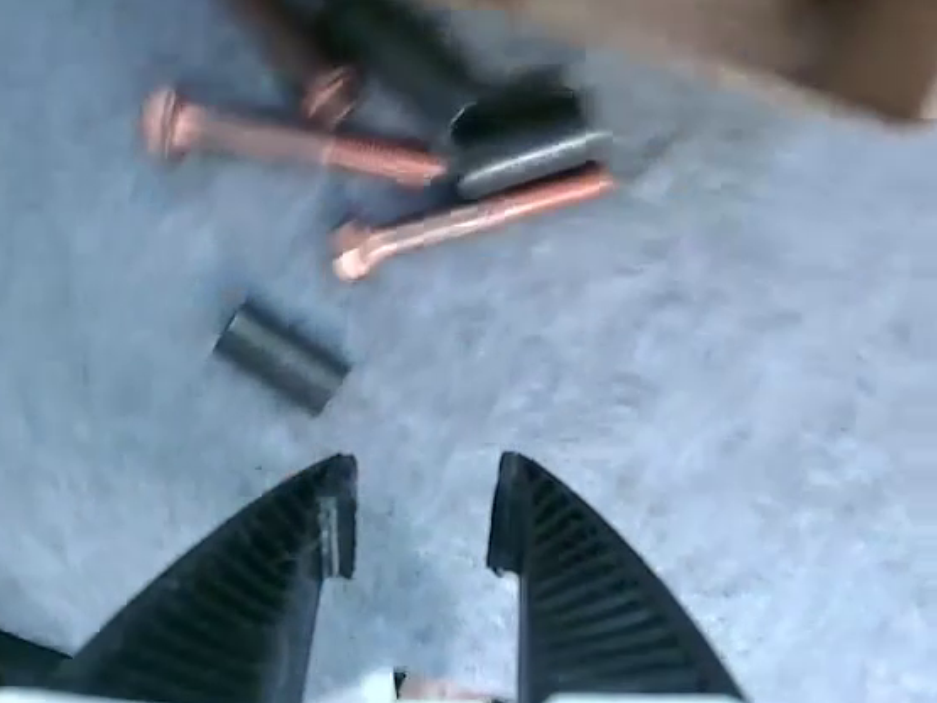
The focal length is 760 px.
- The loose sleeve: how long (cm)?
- I'd say 3.4 cm.
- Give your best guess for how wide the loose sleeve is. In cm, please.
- I'd estimate 2.1 cm.
